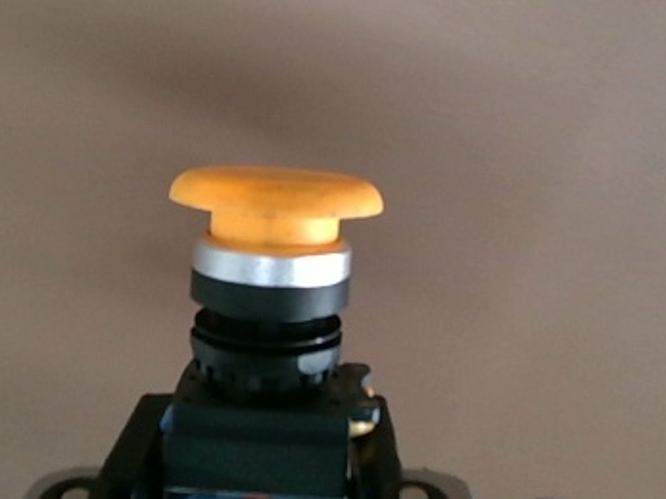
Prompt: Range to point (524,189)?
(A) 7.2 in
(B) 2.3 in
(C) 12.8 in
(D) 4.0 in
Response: (C)

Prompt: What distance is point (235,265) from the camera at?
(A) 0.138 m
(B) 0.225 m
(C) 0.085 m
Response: (A)

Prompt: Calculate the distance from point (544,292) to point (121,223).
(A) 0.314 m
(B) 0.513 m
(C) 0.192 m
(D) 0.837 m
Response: (C)

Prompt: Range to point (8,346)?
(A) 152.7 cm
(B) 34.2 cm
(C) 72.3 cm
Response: (B)

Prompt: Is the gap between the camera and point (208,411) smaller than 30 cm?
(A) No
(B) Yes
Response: (B)

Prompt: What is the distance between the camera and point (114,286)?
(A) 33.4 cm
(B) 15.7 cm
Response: (A)

